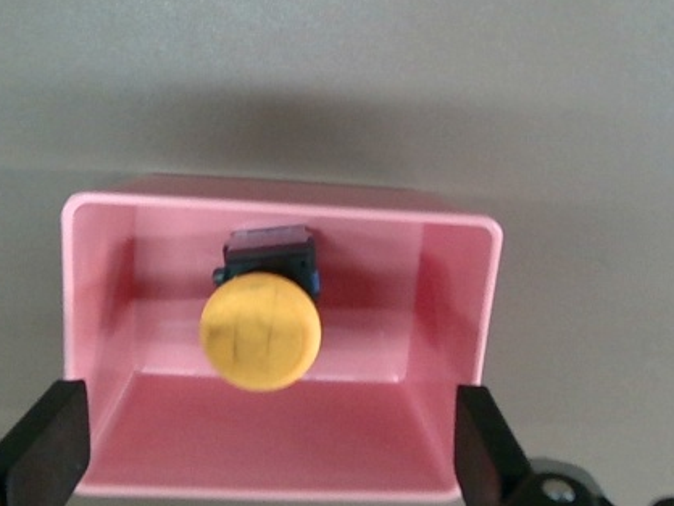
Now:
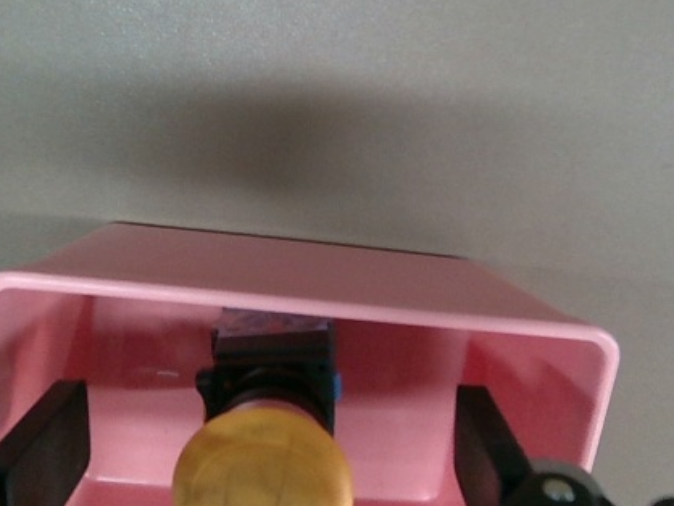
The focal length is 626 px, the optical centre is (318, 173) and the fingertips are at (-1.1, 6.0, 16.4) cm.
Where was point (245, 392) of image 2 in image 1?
[247, 271]
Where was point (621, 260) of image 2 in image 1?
[536, 186]
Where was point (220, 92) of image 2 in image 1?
[221, 71]
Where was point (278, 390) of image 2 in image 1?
[268, 269]
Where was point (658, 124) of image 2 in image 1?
[558, 81]
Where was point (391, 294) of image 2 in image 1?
[343, 204]
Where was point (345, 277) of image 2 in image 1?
[314, 198]
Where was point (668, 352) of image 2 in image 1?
[578, 257]
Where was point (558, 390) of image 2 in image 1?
[465, 269]
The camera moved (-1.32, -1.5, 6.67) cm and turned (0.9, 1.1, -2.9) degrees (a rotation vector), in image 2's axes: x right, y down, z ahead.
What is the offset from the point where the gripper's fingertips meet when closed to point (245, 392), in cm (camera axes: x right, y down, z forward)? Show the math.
Same point in image 1: (247, 271)
Lens distortion: small
With the camera's turn undone = (247, 271) rotated by (-0.9, -1.1, 2.9) degrees = (229, 277)
Parallax in y = 277 - 392 = -115 px
Pixels from centre = 277 - 173 = 104 px
Depth = (focal length * move down - pixels from centre * move ahead) / parallax = (626 * (-1.5) - 104 * 6.67) / (-115) = (-939 - 693.68) / (-115) = -1632.68 / (-115) = 14.2 cm
Right of the camera = (x - centre x) * depth / focal length = (245 - 318) * 14.2 / 626 = -1.7 cm
Down from the camera = (y - centre y) * depth / focal length = (392 - 173) * 14.2 / 626 = 5.0 cm
From the fingertips = (right, down, depth) - fingertips = (-1.7, 5.0, 14.2) - (-1.1, 6.0, 16.4) = (-0.6, -1.0, -2.2) cm
Between the fingers? maybe
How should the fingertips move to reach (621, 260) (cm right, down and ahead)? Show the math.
Same point in image 1: (536, 186)
Lens distortion: small
With the camera's turn undone = (536, 186) rotated by (-0.9, -1.1, 2.9) degrees = (522, 206)
Parallax in x = 522 - 621 = -99 px
Pixels from centre = 522 - 318 = 204 px
Depth = (focal length * move right - pixels from centre * move ahead) / parallax = (626 * (-1.32) - 204 * 6.67) / (-99) = (-826.32 - 1360.68) / (-99) = -2187 / (-99) = 22.1 cm
Right of the camera = (x - centre x) * depth / focal length = (621 - 318) * 22.1 / 626 = 10.7 cm
Down from the camera = (y - centre y) * depth / focal length = (260 - 173) * 22.1 / 626 = 3.1 cm
From the fingertips = (right, down, depth) - fingertips = (10.7, 3.1, 22.1) - (-1.1, 6.0, 16.4) = (11.8, -2.9, 5.7) cm
Between the fingers? no
